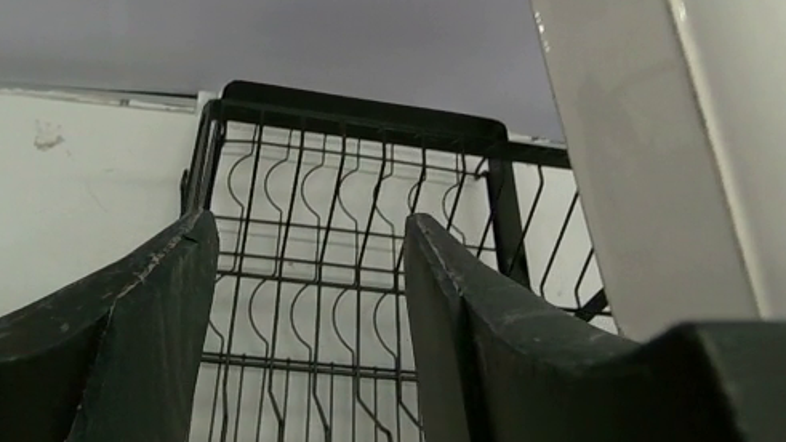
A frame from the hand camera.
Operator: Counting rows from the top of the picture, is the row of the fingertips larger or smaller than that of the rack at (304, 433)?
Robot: smaller
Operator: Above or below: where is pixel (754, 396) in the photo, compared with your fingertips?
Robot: below
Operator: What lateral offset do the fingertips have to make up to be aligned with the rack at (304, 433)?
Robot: 0.6 inches to the left
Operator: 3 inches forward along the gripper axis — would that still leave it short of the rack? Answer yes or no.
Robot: no
